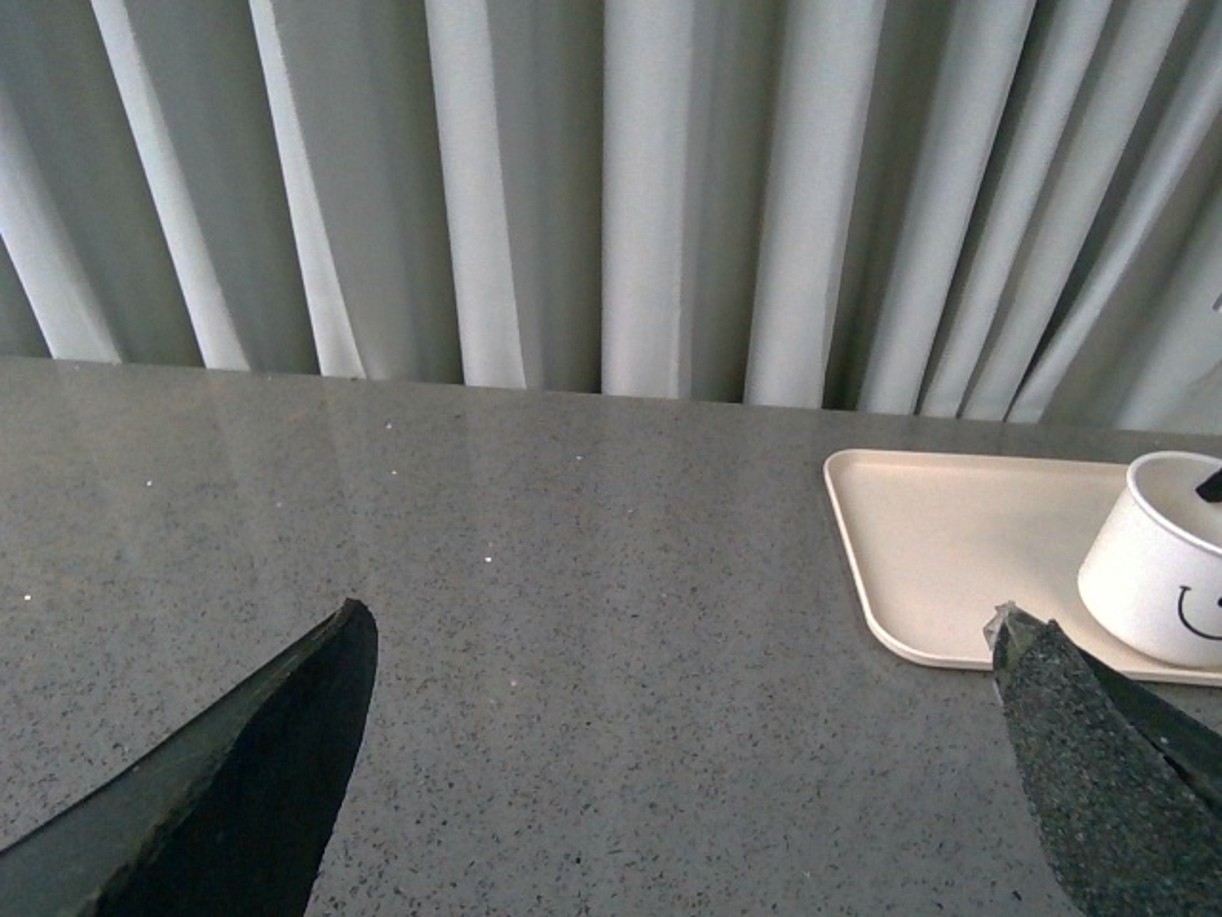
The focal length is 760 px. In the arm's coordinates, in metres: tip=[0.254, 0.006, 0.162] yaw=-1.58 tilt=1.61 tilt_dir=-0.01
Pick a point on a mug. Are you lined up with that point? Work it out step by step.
Mug: at (1165, 562)
Going straight down, the gripper lands: below the picture
Error right in the picture ~ 0.287 m
Error up in the picture ~ 0.247 m
Picture right, in the arm's axes = (cos(yaw), sin(yaw)) = (cos(-1.58), sin(-1.58)) = (-0.009, -1.000)
Picture up, in the arm's axes = (-sin(yaw), cos(yaw)) = (1.000, -0.009)
Move = error right * picture right + error up * picture up = 0.287 * (-0.009, -1.000) + 0.247 * (1.000, -0.009) = (0.244, -0.289) m
Target = tip + move = (0.254, 0.006) + (0.244, -0.289) = (0.498, -0.283) m
Distance to move = sqrt(0.244**2 + (-0.289)**2) = 0.378 m
Lined up (within 0.02 m)? 0.378 >= 0.02, so no
